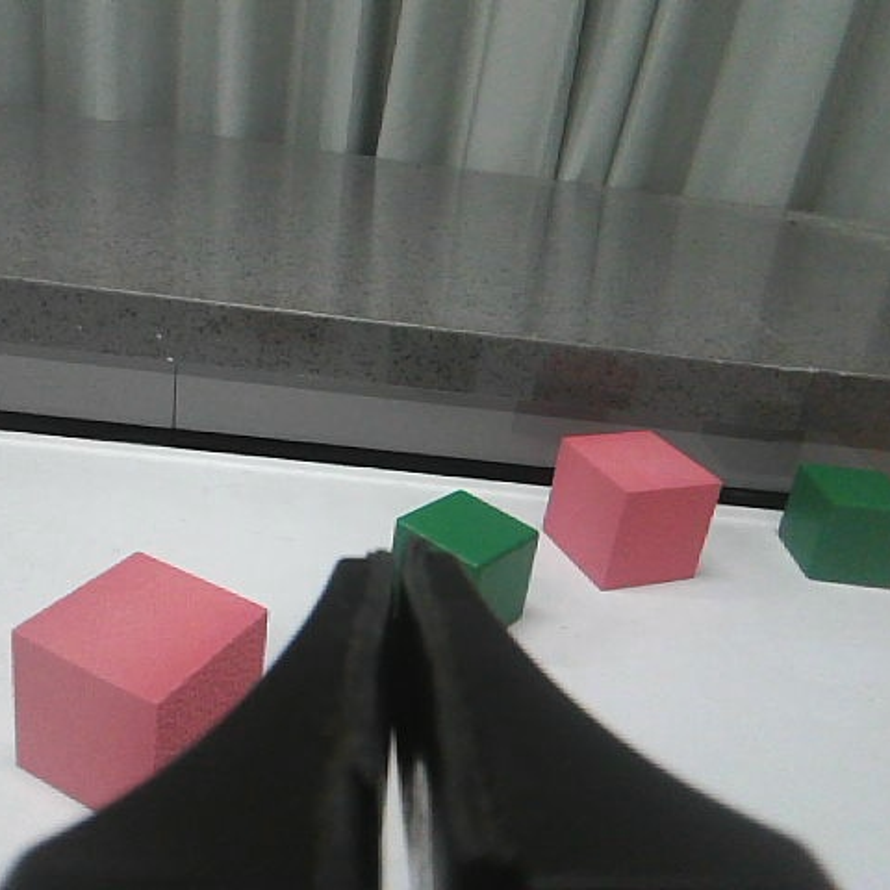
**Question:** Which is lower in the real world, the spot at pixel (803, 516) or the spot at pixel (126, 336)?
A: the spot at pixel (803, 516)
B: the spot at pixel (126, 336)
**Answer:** A

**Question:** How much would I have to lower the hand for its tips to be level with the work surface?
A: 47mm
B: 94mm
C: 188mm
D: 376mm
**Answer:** C

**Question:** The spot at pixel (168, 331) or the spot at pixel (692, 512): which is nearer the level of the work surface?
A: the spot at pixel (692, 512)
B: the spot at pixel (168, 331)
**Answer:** A

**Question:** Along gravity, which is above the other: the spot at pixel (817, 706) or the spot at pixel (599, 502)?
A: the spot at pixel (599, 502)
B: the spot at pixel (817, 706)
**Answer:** A

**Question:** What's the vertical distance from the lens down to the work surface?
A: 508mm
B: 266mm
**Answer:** B

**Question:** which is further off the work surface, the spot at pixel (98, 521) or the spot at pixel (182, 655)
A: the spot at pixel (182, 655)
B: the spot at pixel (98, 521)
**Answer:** A

